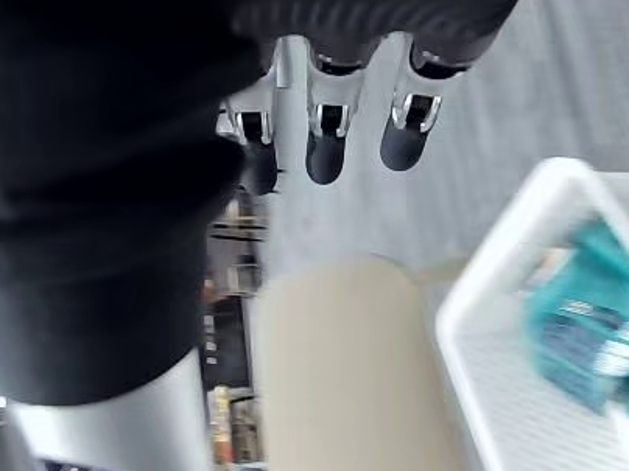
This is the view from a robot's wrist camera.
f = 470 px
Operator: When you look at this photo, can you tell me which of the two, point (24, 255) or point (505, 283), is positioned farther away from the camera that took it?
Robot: point (505, 283)
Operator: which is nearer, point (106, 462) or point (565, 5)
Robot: point (106, 462)
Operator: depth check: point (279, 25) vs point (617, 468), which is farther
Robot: point (617, 468)
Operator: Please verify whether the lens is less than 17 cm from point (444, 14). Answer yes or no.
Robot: yes
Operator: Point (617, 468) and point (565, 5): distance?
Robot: 90.3 cm
